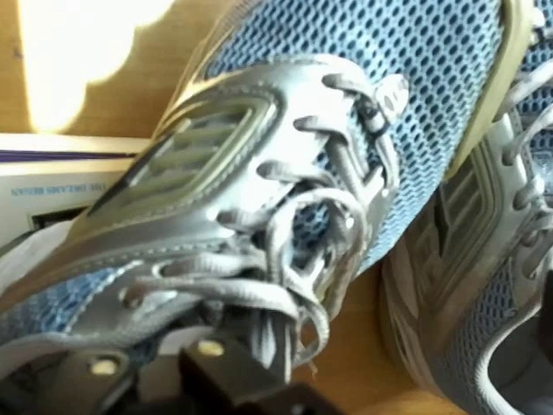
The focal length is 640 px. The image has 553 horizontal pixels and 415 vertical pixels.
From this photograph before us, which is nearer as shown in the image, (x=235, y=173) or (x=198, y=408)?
(x=198, y=408)

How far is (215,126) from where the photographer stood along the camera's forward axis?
180 mm

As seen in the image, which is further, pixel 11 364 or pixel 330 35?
pixel 330 35

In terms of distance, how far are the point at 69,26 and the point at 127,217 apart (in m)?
0.131

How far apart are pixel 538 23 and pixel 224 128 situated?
0.385ft

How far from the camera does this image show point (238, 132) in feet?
0.576

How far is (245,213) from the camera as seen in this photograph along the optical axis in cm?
16.5

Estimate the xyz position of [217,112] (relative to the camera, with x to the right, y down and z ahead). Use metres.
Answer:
(-0.017, -0.027, 0.184)

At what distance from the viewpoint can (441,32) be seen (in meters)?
0.191

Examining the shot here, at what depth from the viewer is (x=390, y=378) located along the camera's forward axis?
365 millimetres

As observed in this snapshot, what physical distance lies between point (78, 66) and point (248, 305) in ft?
0.525

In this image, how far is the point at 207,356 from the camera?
11.6 cm

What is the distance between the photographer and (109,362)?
0.368 feet

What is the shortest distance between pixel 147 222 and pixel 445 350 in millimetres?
174

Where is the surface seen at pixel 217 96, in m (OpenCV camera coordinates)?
(-0.017, -0.032, 0.187)

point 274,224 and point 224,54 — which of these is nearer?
point 274,224

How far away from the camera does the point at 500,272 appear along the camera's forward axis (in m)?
0.240
